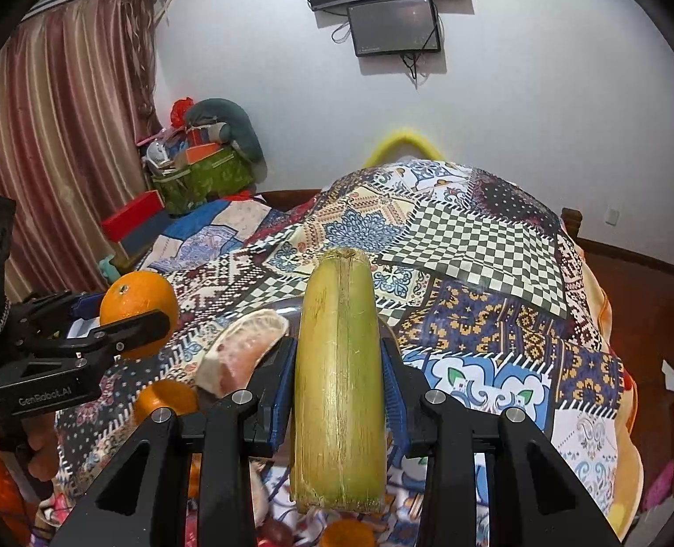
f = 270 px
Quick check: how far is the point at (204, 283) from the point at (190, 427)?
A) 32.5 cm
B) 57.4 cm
A)
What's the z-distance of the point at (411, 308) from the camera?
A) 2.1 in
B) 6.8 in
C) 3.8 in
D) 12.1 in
D)
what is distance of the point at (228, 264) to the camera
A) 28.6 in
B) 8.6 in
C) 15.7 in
C)
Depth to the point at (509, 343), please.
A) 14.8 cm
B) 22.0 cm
B)
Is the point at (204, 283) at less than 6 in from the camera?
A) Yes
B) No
B)
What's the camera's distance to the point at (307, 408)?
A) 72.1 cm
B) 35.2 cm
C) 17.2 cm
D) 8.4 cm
D)
